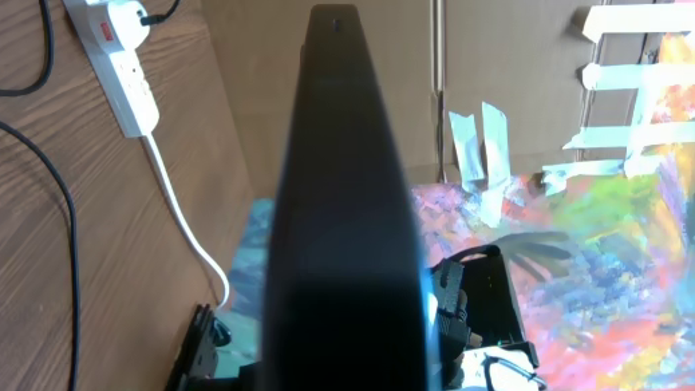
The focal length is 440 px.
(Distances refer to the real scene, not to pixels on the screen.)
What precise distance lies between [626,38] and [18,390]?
3.463 ft

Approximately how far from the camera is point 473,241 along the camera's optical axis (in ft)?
3.655

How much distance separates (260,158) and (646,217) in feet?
3.103

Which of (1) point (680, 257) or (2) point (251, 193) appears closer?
(2) point (251, 193)

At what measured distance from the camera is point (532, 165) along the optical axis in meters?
0.997

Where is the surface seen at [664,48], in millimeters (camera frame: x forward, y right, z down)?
(860, 623, -288)

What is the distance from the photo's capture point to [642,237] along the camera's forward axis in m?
1.109

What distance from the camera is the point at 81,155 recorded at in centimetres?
43.2

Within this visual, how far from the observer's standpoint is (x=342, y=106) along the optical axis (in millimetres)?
74

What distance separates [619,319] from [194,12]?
136.8 centimetres

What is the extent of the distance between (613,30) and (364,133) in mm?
976

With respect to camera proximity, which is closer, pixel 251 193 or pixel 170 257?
pixel 170 257

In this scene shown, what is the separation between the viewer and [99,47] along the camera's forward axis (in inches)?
17.70

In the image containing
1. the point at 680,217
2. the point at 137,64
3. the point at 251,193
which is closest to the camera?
the point at 137,64

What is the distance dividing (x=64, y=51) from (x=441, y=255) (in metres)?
0.933

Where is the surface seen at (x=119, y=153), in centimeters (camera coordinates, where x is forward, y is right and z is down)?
(49.8, -26.4, -4.9)

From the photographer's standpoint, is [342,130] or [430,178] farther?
[430,178]

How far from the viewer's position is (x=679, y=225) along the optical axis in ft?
3.569

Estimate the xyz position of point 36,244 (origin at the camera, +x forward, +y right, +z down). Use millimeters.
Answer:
(365, -267, 42)

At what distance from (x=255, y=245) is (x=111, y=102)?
2.168ft

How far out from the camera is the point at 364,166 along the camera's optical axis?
5.9 centimetres

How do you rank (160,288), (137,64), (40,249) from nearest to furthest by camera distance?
(40,249), (137,64), (160,288)

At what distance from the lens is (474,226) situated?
1.088 m
